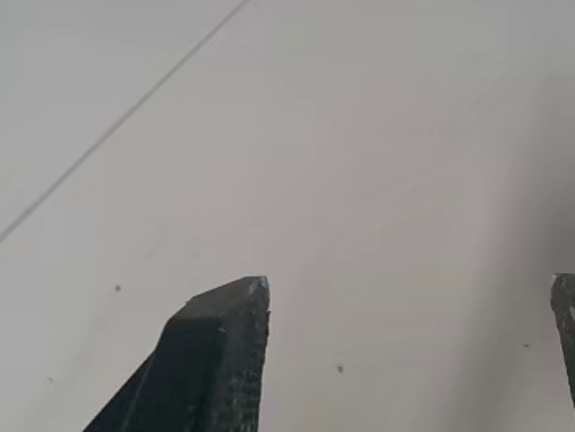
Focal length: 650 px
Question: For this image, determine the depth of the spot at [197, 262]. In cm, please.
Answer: 26.8 cm

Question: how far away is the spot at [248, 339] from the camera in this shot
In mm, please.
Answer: 83 mm

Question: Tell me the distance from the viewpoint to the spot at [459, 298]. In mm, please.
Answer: 237 mm

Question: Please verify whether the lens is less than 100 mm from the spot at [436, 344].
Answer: no

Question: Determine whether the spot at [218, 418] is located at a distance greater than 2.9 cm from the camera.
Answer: yes

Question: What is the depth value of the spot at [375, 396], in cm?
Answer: 21.2 cm

